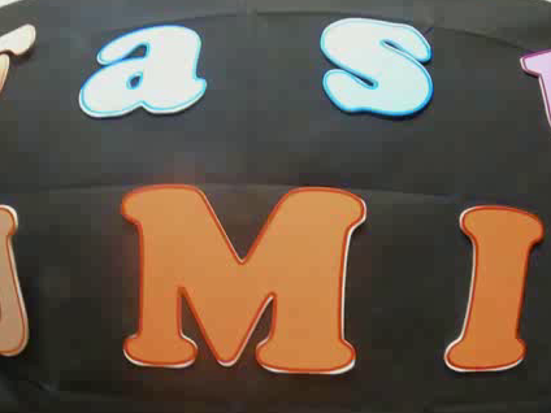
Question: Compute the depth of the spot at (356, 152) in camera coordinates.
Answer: About 60.2 centimetres

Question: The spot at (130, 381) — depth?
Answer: About 56.1 centimetres

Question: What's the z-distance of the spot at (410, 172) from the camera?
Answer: About 59.8 centimetres

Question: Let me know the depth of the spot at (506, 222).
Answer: About 57.6 centimetres

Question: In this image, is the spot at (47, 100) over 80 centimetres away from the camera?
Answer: No

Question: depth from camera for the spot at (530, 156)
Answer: About 61.1 centimetres

